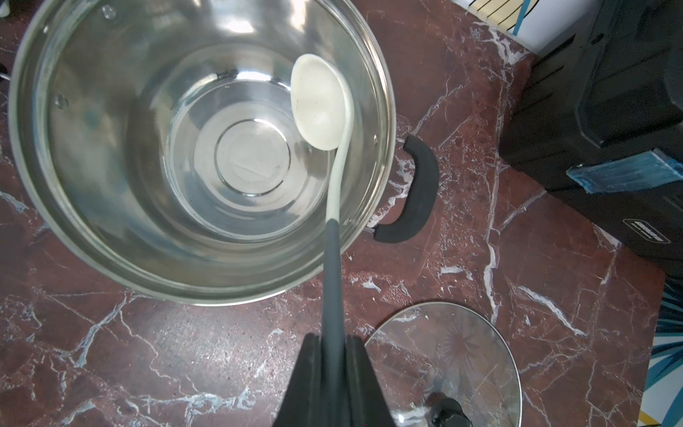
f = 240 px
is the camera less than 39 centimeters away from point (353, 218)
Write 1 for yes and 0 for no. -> 1
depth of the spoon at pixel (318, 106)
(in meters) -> Close to 0.218 meters.
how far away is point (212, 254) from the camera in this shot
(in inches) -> Around 8.8 inches.
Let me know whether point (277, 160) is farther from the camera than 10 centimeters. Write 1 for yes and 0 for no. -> 1
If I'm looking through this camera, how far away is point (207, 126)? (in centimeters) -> Estimated at 27.9 centimeters.
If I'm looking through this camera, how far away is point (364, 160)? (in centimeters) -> The camera is 21.4 centimeters from point (364, 160).
